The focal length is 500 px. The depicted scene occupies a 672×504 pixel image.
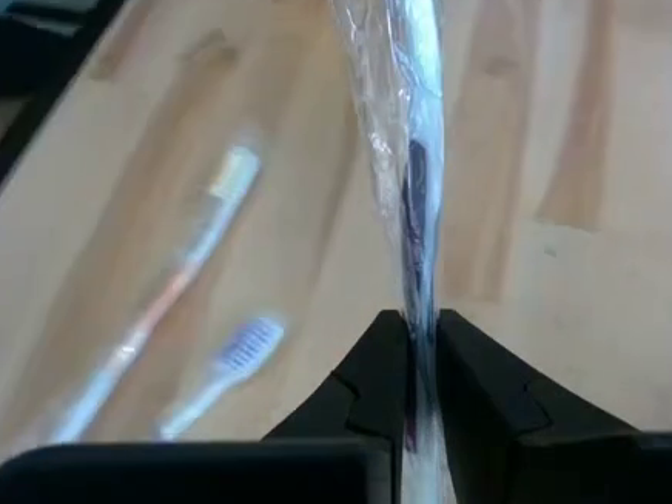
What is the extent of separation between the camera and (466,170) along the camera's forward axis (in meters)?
0.258

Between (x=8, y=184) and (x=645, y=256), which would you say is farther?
(x=8, y=184)

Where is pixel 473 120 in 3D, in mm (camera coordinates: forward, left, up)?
(271, -76, 72)

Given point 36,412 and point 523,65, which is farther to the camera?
point 523,65

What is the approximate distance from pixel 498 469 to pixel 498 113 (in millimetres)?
241

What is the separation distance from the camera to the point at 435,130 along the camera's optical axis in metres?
0.092

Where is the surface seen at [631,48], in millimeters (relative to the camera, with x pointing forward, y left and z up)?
(280, -174, 120)

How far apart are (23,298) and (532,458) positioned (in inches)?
10.42

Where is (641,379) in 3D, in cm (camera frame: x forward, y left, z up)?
(20.3, -13.1, -5.5)

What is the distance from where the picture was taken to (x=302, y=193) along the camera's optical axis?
263 mm

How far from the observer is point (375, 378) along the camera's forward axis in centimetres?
7.4

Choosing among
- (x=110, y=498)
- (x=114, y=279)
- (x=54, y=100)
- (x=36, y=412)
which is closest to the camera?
(x=110, y=498)

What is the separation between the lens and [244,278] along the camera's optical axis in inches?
9.69

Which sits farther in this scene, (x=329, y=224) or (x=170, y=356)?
(x=329, y=224)

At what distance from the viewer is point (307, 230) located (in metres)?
0.254

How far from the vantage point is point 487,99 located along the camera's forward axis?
27.6cm

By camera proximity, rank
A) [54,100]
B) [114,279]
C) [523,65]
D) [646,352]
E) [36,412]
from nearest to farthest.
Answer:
1. [646,352]
2. [36,412]
3. [114,279]
4. [523,65]
5. [54,100]

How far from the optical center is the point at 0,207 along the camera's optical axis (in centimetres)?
28.3

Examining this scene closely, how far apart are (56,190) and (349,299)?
0.173 metres

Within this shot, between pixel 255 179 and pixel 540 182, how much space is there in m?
0.148

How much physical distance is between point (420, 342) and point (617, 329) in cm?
16.1

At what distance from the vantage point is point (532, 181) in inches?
9.86

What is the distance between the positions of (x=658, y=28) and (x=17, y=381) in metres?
0.391
